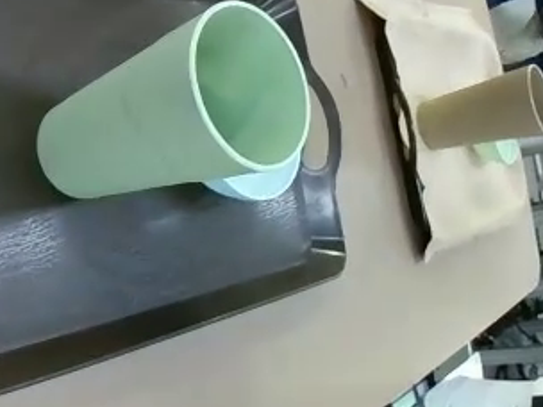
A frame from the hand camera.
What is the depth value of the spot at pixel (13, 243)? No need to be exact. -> around 37 cm
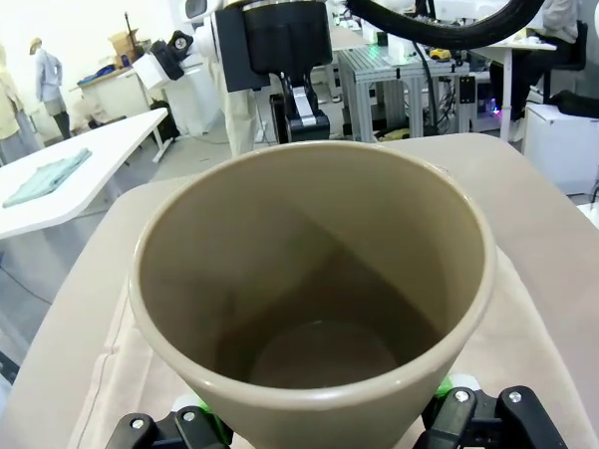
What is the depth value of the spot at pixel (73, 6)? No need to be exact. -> around 306 cm
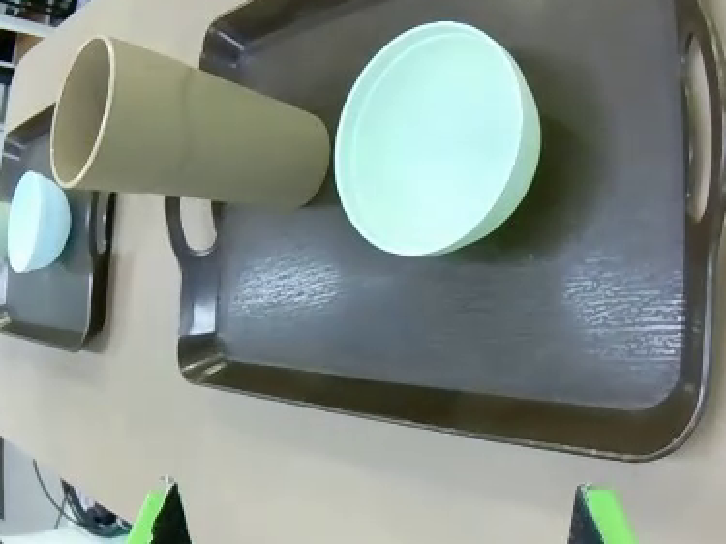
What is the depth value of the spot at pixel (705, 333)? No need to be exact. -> around 26 cm
